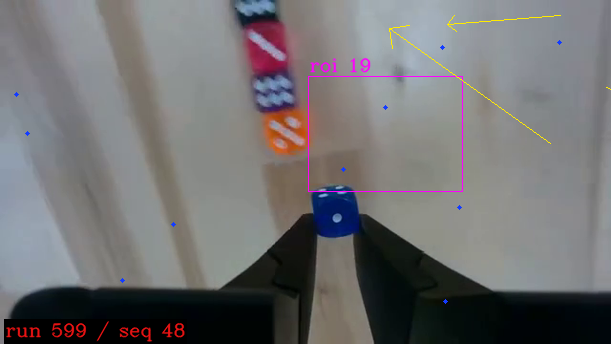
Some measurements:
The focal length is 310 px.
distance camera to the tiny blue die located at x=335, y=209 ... 98 millimetres.
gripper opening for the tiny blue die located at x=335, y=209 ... 14 millimetres.
